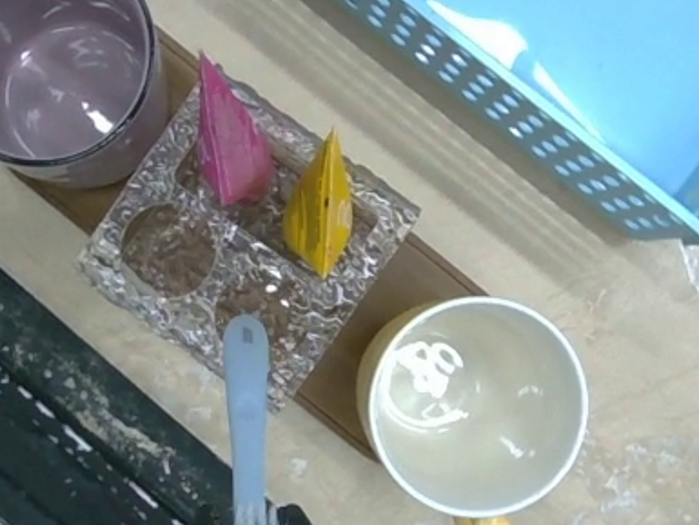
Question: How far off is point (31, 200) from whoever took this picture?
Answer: Approximately 40.0 cm.

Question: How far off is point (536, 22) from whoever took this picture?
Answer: Approximately 43.2 cm.

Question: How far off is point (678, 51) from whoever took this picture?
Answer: Approximately 43.9 cm.

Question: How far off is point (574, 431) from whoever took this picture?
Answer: Approximately 29.5 cm.

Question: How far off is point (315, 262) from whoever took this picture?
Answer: Approximately 25.1 cm.

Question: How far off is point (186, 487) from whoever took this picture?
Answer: Approximately 40.7 cm.

